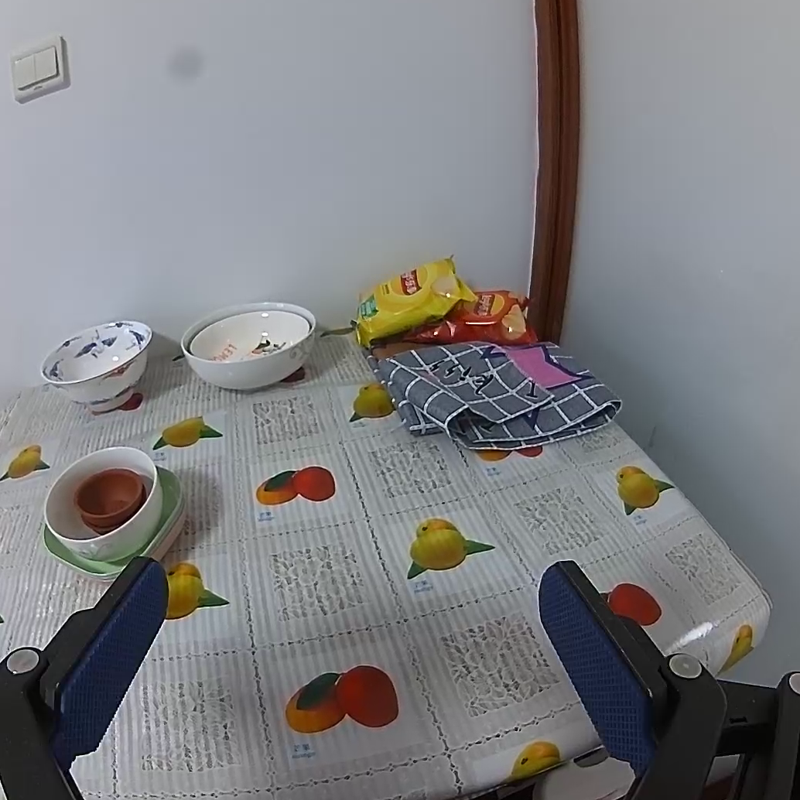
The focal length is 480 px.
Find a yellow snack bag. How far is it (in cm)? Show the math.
Location: (420, 296)
Edges: (357, 324), (459, 279)
Apparent span = √((459 − 357)² + (324 − 279)²) = 111 px
True span ≈ 16.4 cm
Distance from the camera = focal length × true span / apparent span = 480 × 16.4 / 111 = 70.9 cm
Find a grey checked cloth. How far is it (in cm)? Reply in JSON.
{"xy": [489, 394], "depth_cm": 57.2}
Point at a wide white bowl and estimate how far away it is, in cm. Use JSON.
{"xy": [63, 520], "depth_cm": 38.5}
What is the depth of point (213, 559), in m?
0.427
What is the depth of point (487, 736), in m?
0.283
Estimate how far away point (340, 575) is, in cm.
41.0
